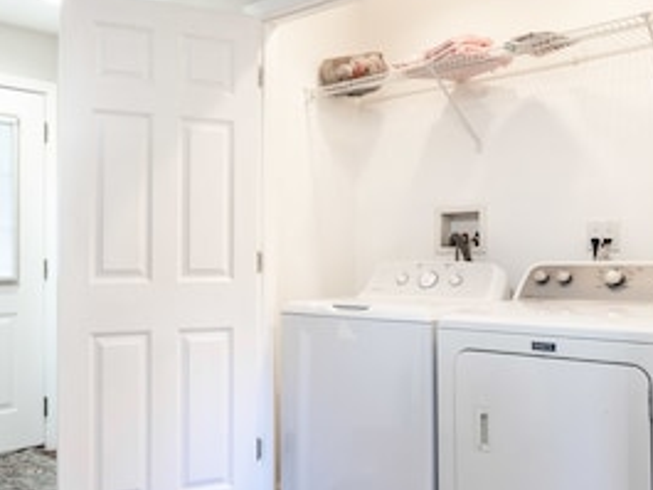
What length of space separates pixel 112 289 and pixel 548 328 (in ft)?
4.89

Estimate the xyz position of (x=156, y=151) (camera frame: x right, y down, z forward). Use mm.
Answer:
(-665, -360, 2494)

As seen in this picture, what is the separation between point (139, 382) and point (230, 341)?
40 centimetres

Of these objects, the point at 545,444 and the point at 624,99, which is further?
the point at 624,99

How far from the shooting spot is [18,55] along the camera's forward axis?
3770 millimetres

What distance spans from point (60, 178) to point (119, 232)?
290 millimetres

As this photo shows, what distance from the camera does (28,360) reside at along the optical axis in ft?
12.4

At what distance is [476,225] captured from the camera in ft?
9.76

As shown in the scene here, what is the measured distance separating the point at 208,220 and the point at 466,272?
3.55ft

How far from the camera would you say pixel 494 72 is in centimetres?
290

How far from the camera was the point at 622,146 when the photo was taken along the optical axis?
2623 millimetres

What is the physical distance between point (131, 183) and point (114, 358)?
26.0 inches

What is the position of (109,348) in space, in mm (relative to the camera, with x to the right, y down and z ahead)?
(-814, 386, 2381)

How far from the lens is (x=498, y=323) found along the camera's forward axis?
2.14 metres

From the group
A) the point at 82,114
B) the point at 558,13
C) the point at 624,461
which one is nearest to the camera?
the point at 624,461

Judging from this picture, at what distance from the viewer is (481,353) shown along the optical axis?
2180 millimetres

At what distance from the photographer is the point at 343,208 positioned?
3.33 m

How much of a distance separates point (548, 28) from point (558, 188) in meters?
0.66

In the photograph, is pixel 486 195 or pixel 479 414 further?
pixel 486 195

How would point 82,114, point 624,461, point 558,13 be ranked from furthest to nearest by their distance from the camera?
point 558,13 > point 82,114 > point 624,461

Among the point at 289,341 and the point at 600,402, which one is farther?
the point at 289,341

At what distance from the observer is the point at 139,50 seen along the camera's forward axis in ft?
8.09

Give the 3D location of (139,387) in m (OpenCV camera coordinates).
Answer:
(-0.72, 0.54, 2.43)
